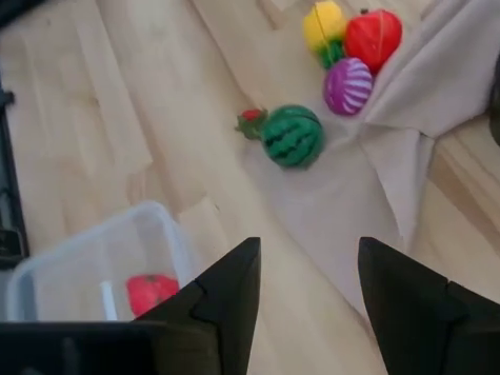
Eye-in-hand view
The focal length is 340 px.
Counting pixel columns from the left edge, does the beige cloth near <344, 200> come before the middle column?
no
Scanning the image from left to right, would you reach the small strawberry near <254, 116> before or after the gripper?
before
